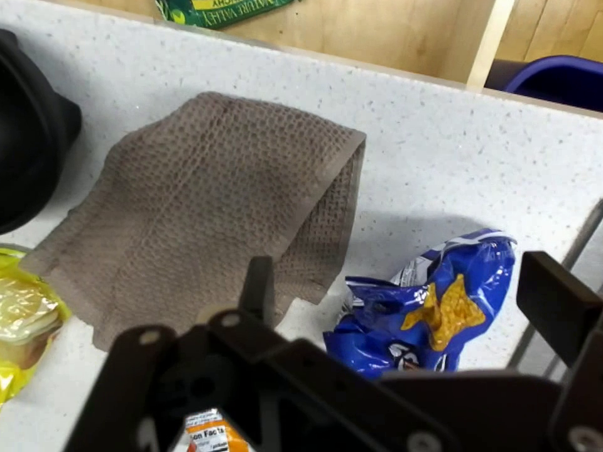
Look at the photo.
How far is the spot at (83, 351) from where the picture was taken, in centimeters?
The depth is 38.0 cm.
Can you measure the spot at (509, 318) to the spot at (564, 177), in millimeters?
I'd say 116 mm.
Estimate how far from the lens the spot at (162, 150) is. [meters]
About 0.255 m.
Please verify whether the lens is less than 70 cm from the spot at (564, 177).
yes
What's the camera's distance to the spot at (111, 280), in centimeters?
The depth is 28.2 cm.
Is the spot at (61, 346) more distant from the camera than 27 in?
no
